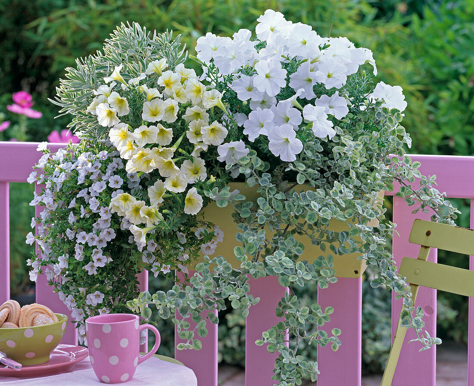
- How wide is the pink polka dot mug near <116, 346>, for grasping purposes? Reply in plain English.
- Measured across, the pink polka dot mug near <116, 346> comes to 0.11 meters.
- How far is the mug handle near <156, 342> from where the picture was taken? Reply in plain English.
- Relative to the camera, the mug handle near <156, 342> sits at a depth of 1.21 meters.
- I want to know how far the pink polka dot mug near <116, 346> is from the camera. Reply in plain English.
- The camera is separated from the pink polka dot mug near <116, 346> by 1.14 meters.
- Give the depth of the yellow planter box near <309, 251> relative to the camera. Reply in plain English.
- From where the picture was taken, the yellow planter box near <309, 251> is about 1.31 meters away.
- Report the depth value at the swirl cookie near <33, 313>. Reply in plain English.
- The camera's distance to the swirl cookie near <33, 313> comes out to 1.23 meters.
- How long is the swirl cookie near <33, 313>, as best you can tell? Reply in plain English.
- The length of the swirl cookie near <33, 313> is about 0.06 meters.
